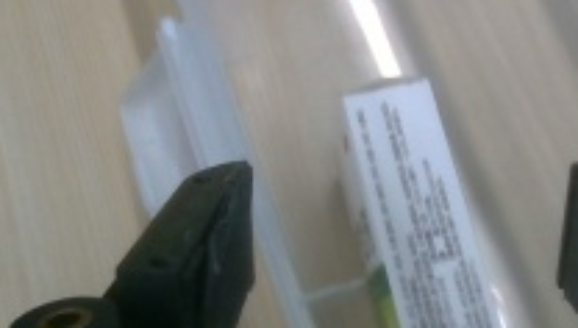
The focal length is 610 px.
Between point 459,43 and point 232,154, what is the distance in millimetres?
159

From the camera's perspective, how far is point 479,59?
11.05 inches

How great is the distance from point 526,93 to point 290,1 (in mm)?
121

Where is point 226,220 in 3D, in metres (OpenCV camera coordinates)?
(-0.008, 0.008, 0.085)

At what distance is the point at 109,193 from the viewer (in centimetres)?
27.4

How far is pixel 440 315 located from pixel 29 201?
0.636ft

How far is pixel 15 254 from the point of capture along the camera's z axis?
10.59 inches

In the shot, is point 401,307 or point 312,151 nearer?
point 401,307

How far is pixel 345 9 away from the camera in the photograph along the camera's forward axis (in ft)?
0.955

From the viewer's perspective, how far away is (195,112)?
176 mm

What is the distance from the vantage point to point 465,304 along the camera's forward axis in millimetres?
157

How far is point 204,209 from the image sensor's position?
85 mm

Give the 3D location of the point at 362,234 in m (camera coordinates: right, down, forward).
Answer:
(0.024, 0.023, 0.194)

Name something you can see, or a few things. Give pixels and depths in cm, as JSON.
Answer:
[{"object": "carton", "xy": [418, 290], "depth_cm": 16.0}]

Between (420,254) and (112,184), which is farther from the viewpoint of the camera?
(112,184)

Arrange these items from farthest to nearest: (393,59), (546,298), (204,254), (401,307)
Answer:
1. (393,59)
2. (546,298)
3. (401,307)
4. (204,254)

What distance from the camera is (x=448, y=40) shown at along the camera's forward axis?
0.932ft

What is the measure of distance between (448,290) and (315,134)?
0.427ft
